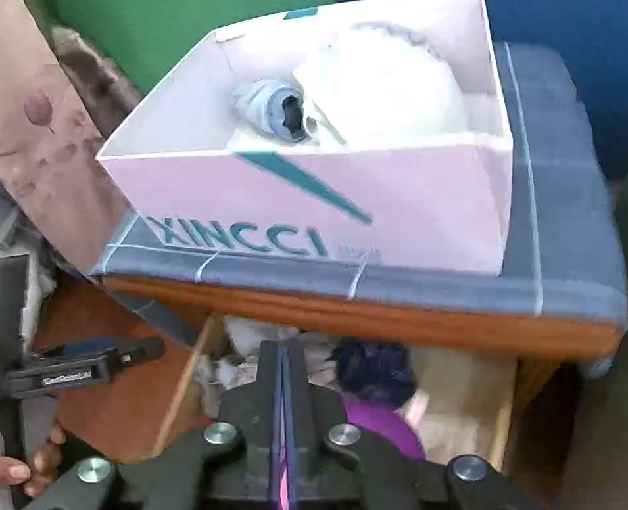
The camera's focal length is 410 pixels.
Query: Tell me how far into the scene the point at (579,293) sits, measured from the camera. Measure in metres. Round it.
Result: ~0.23 metres
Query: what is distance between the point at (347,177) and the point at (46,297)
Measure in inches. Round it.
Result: ~48 inches
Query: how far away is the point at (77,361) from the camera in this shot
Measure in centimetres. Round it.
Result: ~24 centimetres
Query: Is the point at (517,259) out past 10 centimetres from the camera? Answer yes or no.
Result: yes
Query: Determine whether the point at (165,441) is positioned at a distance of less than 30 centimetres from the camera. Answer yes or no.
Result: no
